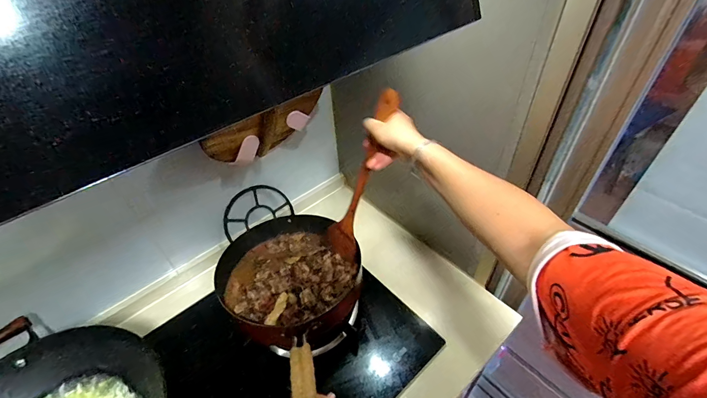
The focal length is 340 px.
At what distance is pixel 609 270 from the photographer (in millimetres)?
290

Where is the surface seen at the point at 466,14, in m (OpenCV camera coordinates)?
(0.124, -0.202, 0.373)

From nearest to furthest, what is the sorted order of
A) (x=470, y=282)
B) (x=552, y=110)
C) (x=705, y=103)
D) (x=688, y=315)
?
1. (x=688, y=315)
2. (x=552, y=110)
3. (x=705, y=103)
4. (x=470, y=282)

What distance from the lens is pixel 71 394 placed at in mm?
571

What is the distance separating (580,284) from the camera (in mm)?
305

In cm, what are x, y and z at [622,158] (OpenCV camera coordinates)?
(47.8, -7.2, 60.6)

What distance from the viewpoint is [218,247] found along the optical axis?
832mm

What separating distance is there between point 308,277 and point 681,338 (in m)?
0.551

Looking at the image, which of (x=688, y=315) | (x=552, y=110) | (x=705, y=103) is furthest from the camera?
(x=705, y=103)

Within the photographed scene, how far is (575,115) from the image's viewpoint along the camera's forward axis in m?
0.489

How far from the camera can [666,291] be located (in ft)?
0.796

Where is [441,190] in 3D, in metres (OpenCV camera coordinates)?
(0.129, -0.012, 0.502)

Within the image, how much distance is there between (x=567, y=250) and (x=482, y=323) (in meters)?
0.417

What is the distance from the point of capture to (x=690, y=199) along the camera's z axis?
0.462 metres

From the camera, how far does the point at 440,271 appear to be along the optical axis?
78.7 cm

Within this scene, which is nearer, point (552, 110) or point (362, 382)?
point (552, 110)

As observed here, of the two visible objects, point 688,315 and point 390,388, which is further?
point 390,388

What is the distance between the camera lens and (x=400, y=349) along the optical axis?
0.671m

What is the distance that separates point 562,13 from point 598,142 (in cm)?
20.8

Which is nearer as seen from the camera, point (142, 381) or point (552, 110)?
point (552, 110)

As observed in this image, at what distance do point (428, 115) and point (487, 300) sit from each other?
413mm

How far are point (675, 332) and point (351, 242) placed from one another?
1.704 feet

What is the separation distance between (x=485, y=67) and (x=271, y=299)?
53.3 cm
